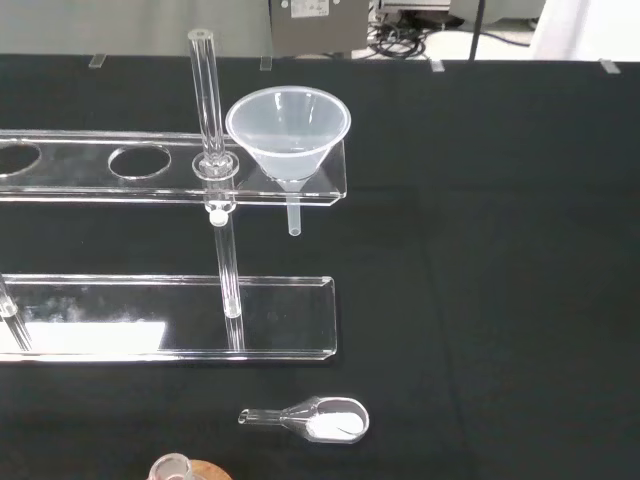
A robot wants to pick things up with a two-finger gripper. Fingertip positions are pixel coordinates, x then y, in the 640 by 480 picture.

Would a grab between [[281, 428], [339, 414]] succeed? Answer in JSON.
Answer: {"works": false, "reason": "too_narrow"}

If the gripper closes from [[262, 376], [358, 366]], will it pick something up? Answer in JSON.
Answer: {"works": false, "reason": "misses"}

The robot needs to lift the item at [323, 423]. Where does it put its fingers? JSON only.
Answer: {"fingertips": [[322, 456], [323, 392]]}

